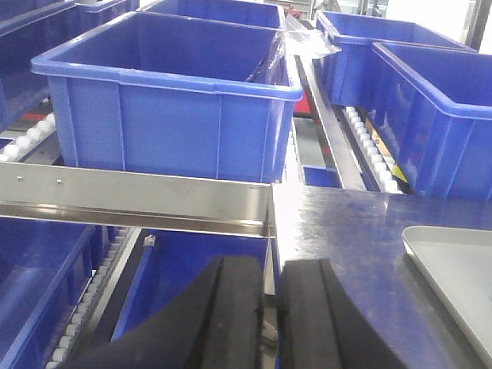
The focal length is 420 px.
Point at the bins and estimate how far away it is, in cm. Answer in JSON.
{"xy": [170, 112], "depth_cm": 57.1}
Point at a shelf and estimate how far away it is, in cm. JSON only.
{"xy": [129, 195], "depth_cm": 63.2}
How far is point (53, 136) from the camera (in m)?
0.73
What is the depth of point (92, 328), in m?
1.09
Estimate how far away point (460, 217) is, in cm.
56.8
